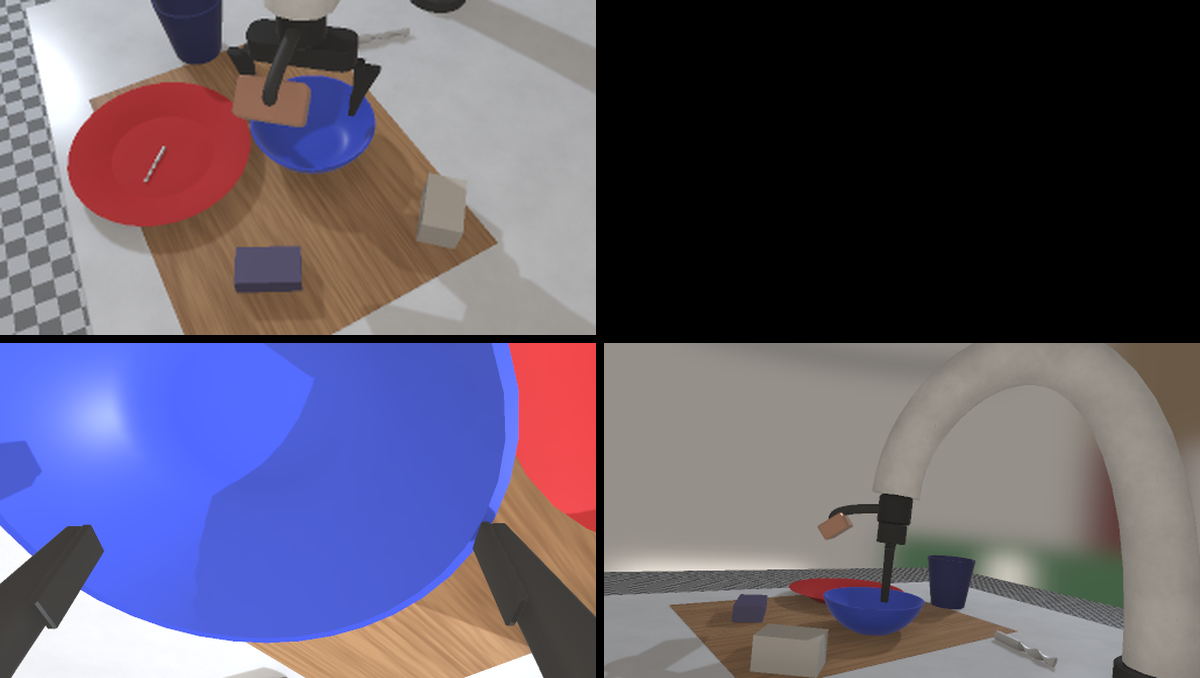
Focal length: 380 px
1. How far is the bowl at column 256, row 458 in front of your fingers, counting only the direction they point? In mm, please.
Looking down the gripper's axis, the fingertips are behind the bowl at column 256, row 458 by 42mm.
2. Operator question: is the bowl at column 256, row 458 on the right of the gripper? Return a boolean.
false
